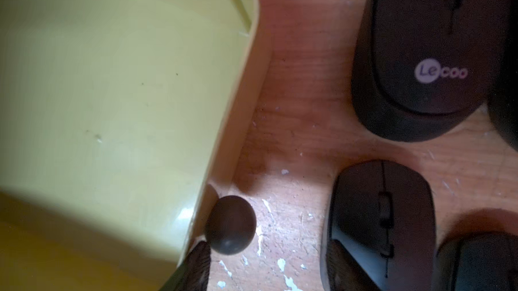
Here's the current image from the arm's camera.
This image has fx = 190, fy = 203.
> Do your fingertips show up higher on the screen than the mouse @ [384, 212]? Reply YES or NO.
NO.
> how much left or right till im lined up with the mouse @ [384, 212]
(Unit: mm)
right by 61
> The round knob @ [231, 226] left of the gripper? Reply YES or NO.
YES.
